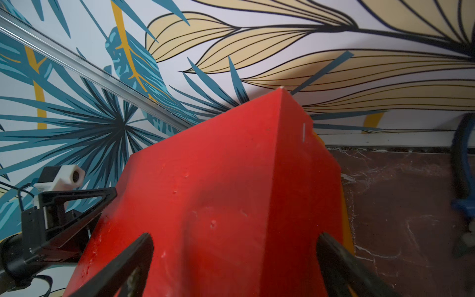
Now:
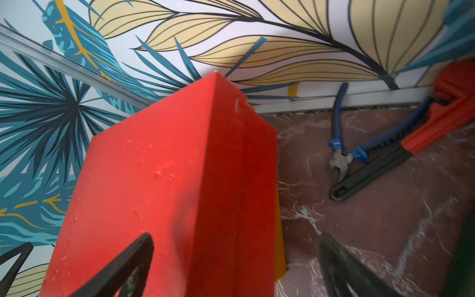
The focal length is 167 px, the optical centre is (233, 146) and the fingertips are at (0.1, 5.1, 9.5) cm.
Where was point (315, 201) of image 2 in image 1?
[432, 294]
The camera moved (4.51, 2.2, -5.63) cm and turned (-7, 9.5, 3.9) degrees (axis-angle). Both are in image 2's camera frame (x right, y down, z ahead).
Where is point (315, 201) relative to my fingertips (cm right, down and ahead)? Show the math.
Same point in image 1: (432, 294)
Lens distortion: small
Corrected for the turn = (432, 294) rotated by (7, -9.5, -3.9) degrees = (370, 233)
Shift in x = 370 − 315 = 55 px
Pixels from centre = 370 − 233 = 137 px
Depth = (focal length × move right − pixels from centre × move ahead) ÷ shift = (167 × 4.51 − 137 × (-5.63)) ÷ 55 = (753.17 − (-771.31)) ÷ 55 = 1524.48 ÷ 55 = 27.7 cm
Right of the camera ≈ 13.6 cm
Down from the camera ≈ 8.5 cm
From the fingertips = (right, down, depth) − fingertips = (13.6, 8.5, 27.7) − (0.1, 5.1, 9.5) = (13.5, 3.4, 18.2) cm
Between the fingers? no
